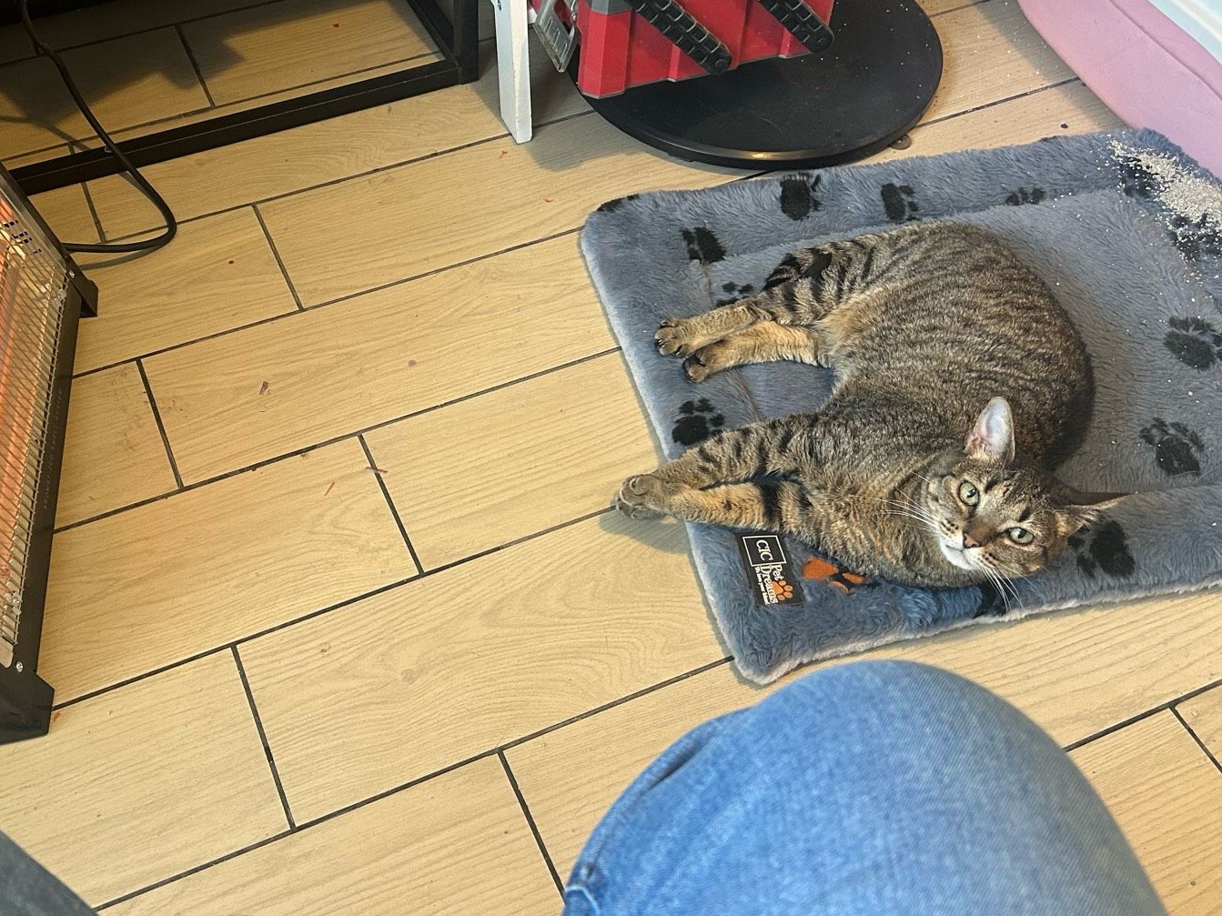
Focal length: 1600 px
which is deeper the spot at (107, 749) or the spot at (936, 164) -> The spot at (936, 164).
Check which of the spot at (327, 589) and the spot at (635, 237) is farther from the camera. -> The spot at (635, 237).
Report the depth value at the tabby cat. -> Around 1.28 m.
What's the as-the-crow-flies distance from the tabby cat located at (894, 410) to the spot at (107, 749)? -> Around 0.66 m.
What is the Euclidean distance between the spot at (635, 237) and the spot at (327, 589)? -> Around 0.45 m.
